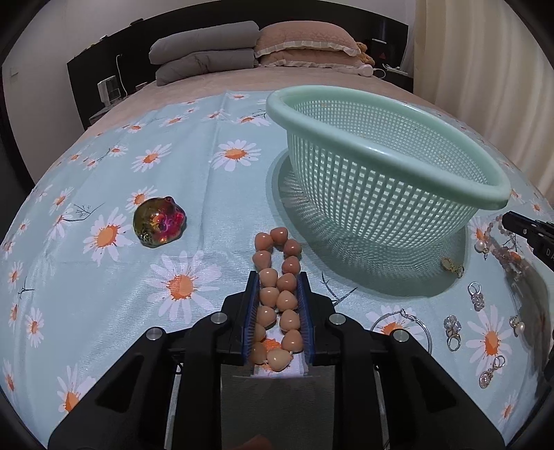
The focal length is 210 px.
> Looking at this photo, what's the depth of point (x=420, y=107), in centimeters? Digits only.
47.7
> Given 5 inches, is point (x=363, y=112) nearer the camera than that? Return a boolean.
False
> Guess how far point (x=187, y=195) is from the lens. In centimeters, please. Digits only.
18.5
